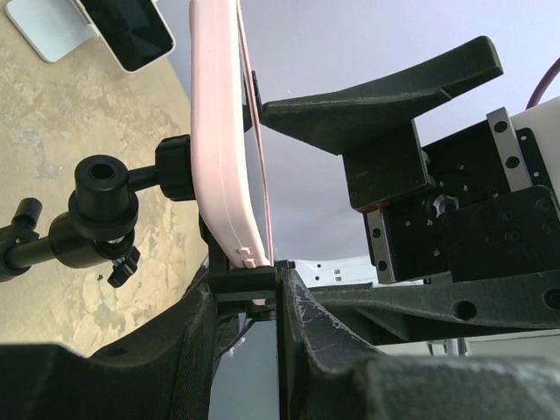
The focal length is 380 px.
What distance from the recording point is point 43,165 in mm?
389

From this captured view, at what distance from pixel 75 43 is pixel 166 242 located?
28.3 centimetres

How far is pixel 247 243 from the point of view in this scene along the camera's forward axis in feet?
0.344

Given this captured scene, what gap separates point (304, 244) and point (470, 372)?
2.823ft

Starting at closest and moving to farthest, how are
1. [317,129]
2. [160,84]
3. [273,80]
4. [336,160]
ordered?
1. [317,129]
2. [160,84]
3. [273,80]
4. [336,160]

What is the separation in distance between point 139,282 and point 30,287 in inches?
5.69

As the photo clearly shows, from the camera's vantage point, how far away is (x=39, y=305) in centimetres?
35.2

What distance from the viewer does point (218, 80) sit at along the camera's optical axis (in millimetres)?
88

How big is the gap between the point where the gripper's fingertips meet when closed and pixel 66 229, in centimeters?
9.0

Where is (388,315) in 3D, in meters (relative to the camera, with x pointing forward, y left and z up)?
(0.178, -0.051, -0.050)

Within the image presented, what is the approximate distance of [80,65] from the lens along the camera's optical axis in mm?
466

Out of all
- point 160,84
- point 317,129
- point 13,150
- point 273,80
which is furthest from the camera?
point 273,80

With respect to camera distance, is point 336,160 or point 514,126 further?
point 336,160

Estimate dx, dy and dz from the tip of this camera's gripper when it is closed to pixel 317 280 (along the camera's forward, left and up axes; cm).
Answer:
(37.9, -6.2, -7.2)

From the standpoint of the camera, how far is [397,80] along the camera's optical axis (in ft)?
0.652

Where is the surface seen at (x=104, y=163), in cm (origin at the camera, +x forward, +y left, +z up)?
(14.5, 6.9, 1.8)

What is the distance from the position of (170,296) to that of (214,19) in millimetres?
487

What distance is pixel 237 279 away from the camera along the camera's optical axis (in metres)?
0.118

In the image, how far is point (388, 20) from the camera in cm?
61.1

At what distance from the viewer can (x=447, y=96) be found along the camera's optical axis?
194 millimetres

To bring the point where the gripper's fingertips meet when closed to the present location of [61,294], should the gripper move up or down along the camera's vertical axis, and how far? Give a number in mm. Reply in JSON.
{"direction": "down", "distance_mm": 60}

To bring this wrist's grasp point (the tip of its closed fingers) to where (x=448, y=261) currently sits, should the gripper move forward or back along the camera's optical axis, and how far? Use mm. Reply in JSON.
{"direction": "forward", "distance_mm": 53}

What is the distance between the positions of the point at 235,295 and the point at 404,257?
13.3 centimetres

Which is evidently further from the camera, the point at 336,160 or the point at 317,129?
the point at 336,160

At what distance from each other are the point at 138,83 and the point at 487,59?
1.684 ft

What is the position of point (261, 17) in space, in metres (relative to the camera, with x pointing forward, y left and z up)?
(0.646, 0.033, 0.330)
